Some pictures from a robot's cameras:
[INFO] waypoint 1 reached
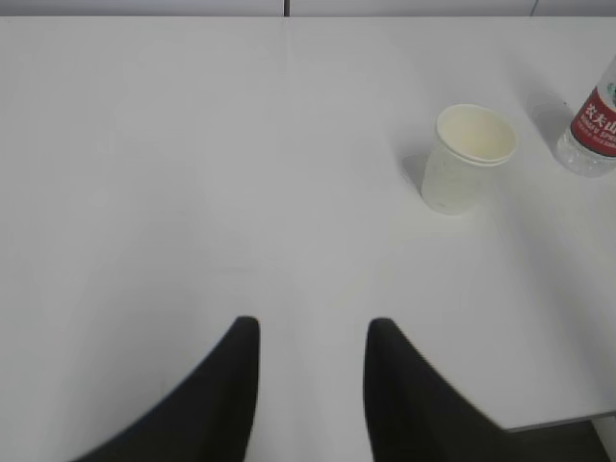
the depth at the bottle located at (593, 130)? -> 0.47 m
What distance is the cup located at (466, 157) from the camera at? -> 0.38 m
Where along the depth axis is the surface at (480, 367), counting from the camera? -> 0.36 m
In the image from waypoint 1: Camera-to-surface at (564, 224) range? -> 0.46 m
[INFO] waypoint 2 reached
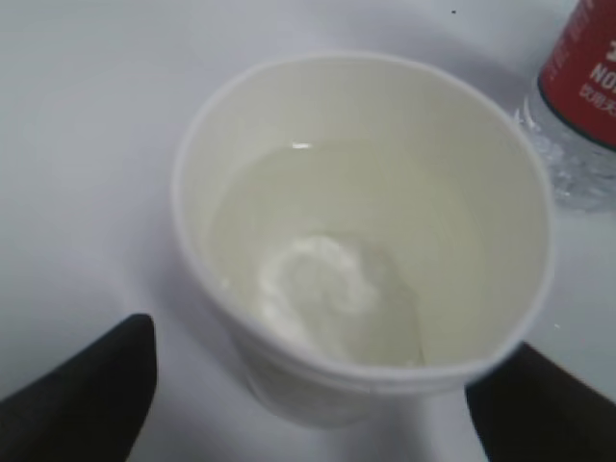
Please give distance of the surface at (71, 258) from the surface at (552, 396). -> 0.15 m
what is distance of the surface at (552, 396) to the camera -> 0.08 m
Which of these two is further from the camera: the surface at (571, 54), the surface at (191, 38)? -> the surface at (191, 38)
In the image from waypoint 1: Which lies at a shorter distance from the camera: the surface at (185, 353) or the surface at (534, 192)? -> the surface at (185, 353)
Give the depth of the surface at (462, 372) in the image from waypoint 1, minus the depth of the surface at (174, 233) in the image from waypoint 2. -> 0.18 m
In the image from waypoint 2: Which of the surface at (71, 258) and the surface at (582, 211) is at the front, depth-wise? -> the surface at (71, 258)
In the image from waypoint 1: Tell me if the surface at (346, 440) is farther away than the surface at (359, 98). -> no
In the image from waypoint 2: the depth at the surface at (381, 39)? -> 0.26 m
